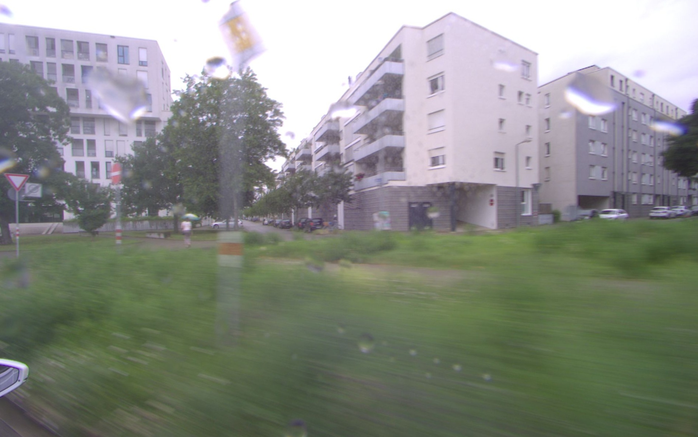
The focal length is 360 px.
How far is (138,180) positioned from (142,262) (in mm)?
31567

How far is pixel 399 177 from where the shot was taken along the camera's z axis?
2873 centimetres

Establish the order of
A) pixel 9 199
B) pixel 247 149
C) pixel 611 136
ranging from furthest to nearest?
pixel 611 136 → pixel 247 149 → pixel 9 199

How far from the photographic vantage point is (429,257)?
33.1 ft

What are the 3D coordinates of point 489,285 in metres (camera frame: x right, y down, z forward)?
(1.61, 0.74, 4.14)

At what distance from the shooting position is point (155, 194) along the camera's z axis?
1416 inches

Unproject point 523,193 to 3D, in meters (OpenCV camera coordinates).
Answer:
(17.23, -2.38, 35.75)

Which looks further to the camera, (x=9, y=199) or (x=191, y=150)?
(x=191, y=150)

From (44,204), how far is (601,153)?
5462 centimetres

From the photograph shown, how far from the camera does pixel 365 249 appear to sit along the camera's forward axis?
11.2 metres

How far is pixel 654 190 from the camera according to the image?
179 ft

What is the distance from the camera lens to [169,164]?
35.6 meters

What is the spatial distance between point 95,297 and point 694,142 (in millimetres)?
30144

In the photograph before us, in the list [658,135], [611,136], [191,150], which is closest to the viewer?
[191,150]

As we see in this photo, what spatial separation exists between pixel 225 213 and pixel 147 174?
25.9 feet

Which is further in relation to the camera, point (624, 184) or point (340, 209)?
point (624, 184)

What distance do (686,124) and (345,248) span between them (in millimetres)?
24955

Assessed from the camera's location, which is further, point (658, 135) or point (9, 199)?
point (658, 135)

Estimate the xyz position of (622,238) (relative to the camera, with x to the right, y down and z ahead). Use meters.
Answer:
(7.01, 0.50, 9.27)

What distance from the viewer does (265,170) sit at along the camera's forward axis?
35942mm

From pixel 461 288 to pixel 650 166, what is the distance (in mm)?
65570

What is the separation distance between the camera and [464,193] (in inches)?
1372

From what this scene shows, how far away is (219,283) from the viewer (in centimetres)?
455
